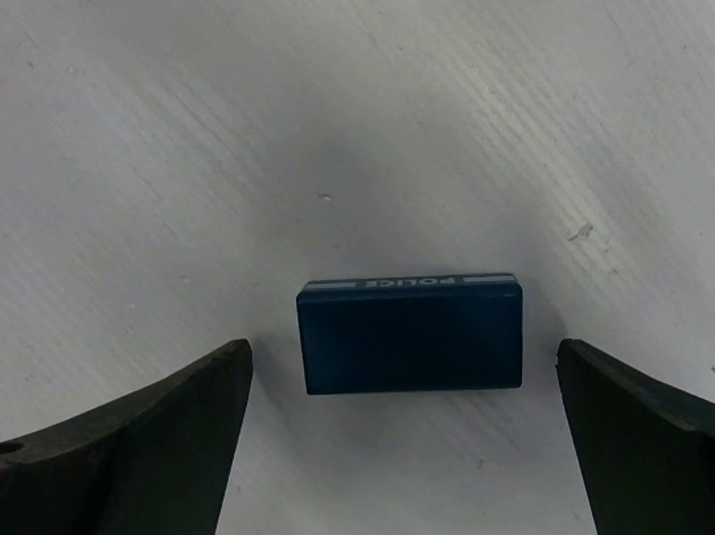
- How far must the fingertips go to be at the dark blue block (centimetres)?
- It's 1.3 cm.
